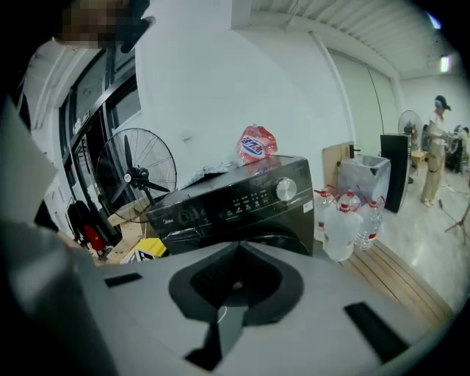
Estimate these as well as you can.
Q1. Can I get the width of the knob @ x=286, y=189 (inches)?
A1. Just about 2.6 in.

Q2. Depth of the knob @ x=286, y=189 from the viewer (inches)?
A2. Roughly 11.6 in.

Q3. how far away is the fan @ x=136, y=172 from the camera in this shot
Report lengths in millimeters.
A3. Close to 707 mm.

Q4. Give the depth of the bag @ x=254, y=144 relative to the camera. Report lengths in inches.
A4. The camera is 21.3 in from the bag @ x=254, y=144.

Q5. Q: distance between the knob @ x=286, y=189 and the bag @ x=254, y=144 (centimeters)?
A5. ~33.7 cm

